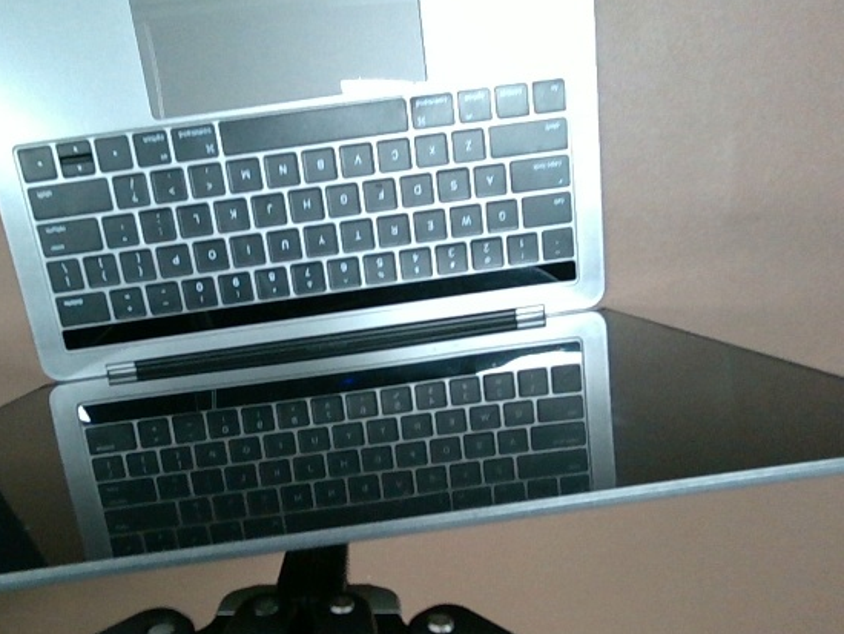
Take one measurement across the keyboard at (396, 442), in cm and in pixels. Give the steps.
Actual span ≈ 14.7 cm
Edges: (95, 481), (585, 418)
Span in the image = √((585 - 95)² + (481 - 418)²) = 494 px
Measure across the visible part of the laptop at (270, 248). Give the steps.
Actual span ≈ 30.3 cm
Edges: (14, 259), (600, 236)
Span in the image = √((600 - 14)² + (259 - 236)²) = 586 px
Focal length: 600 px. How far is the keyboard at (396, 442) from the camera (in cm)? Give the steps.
Depth = focal length × actual span / span in the image = 600 × 14.7 / 494 = 17.9 cm
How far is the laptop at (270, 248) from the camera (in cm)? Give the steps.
Depth = focal length × actual span / span in the image = 600 × 30.3 / 586 = 31.0 cm
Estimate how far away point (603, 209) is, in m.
0.314
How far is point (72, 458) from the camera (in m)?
0.199
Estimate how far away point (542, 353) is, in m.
0.263
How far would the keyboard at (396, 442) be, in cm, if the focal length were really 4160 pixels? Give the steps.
Depth = focal length × actual span / span in the image = 4160 × 14.7 / 494 = 123.8 cm
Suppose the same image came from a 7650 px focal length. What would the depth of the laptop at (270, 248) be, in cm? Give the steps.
Depth = focal length × actual span / span in the image = 7650 × 30.3 / 586 = 395.6 cm
